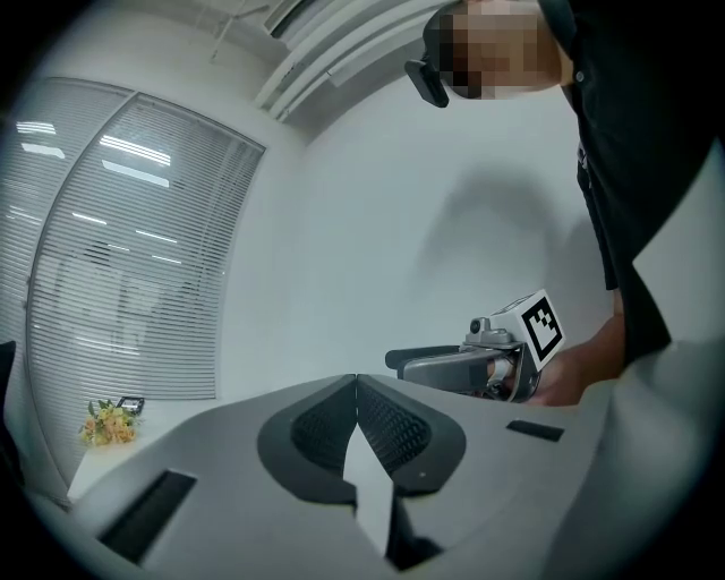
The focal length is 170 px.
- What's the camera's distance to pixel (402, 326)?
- I'd say 50.6 cm.
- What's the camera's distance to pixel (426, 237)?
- I'd say 49.9 cm.
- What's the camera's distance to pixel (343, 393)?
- I'd say 8.5 cm.
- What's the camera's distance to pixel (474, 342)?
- I'd say 17.8 cm.
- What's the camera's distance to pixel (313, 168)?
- I'd say 107.3 cm.
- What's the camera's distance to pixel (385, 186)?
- I'd say 63.1 cm.
